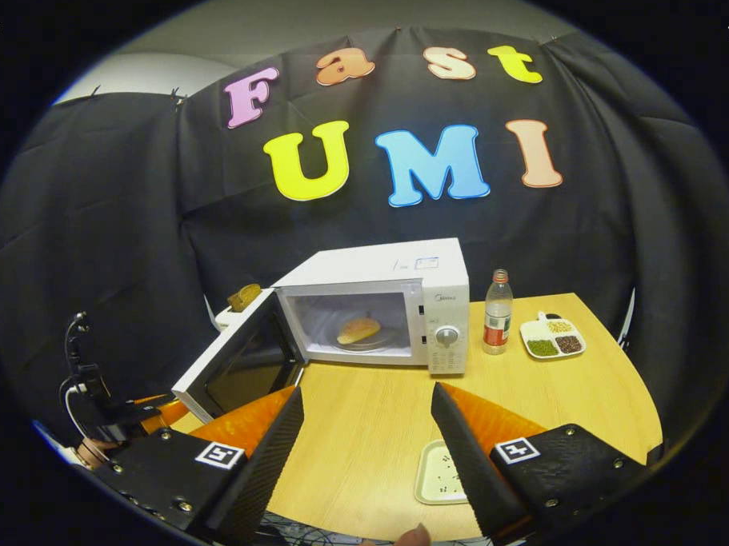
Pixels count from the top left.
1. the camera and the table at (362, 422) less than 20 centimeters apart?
No
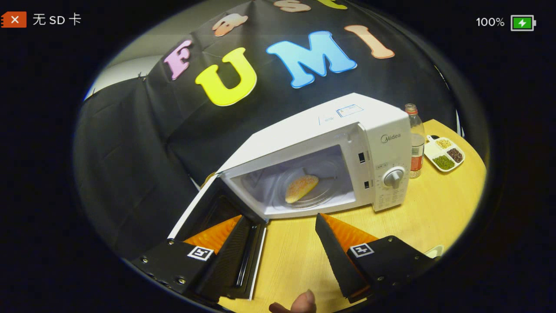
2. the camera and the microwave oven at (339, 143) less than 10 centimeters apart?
No
